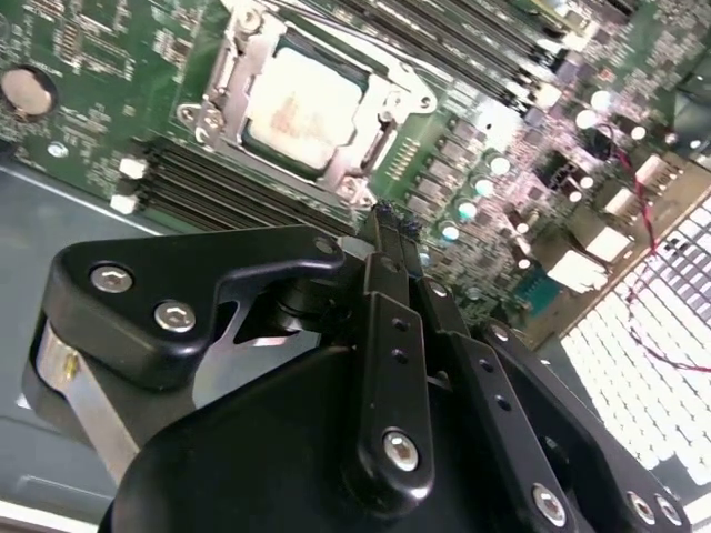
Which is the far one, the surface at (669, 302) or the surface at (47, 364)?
surface at (669, 302)
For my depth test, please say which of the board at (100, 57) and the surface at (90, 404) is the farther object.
board at (100, 57)
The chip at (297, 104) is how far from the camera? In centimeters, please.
19.2
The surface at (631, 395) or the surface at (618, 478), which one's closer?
surface at (618, 478)
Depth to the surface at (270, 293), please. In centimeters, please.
10.7
